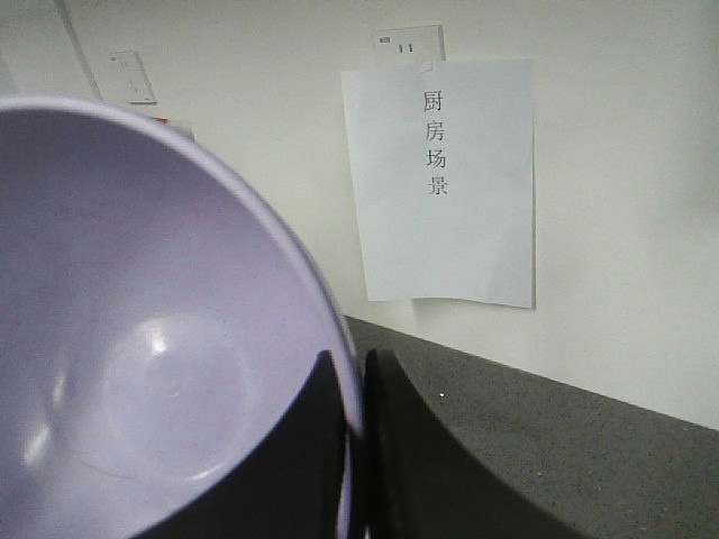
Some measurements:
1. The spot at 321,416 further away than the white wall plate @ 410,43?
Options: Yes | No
No
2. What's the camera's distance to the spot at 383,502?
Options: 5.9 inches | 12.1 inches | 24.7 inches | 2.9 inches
2.9 inches
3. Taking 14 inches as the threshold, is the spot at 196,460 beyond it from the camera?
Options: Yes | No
No
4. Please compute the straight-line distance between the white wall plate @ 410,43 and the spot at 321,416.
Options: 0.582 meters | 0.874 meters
0.582 meters
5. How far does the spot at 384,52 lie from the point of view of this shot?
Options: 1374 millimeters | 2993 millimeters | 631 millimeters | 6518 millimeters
631 millimeters
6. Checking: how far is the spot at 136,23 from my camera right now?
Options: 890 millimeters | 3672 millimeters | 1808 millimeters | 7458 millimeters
890 millimeters
